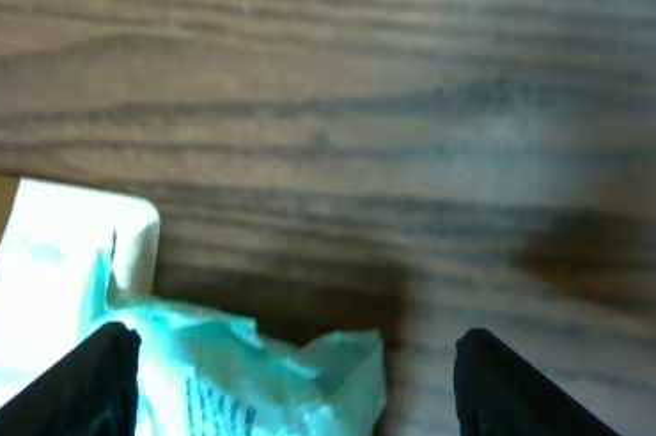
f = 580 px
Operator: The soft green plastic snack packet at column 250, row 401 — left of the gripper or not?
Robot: yes
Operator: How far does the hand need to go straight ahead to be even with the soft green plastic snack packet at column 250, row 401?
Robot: 0.5 cm
